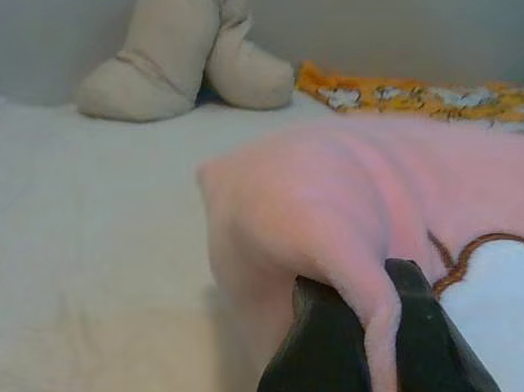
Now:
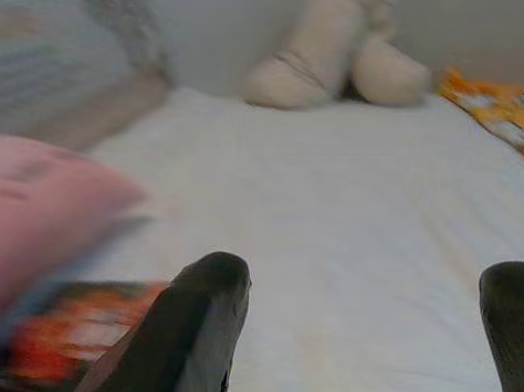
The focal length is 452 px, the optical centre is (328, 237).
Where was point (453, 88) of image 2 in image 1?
[312, 83]
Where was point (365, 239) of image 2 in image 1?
hidden
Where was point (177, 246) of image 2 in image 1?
[79, 376]
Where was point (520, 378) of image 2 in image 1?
on the gripper
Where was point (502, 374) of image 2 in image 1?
on the gripper
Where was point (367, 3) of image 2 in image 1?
out of view
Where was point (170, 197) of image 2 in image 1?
[33, 288]
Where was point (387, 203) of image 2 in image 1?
hidden
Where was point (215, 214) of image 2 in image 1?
[111, 307]
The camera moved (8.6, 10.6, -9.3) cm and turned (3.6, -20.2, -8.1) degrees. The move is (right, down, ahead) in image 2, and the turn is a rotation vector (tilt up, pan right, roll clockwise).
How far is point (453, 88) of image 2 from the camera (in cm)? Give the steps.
In image 1: (312, 83)
Lens distortion: small
With the camera's turn undone = (312, 83) rotated by (-3.6, 20.2, 8.1) degrees = (496, 117)
Disparity in x = 496 - 453 = 43 px
Pixels from centre = 496 - 328 = 168 px
Depth = (focal length * move right - pixels from centre * move ahead) / disparity = (452 * 8.6 - 168 * (-9.3)) / 43 = (3887.2 - (-1562.4)) / 43 = 5449.6 / 43 = 126.7 cm
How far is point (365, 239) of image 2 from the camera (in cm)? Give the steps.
In image 1: hidden, so can't triangulate
Depth ~ 52.8 cm
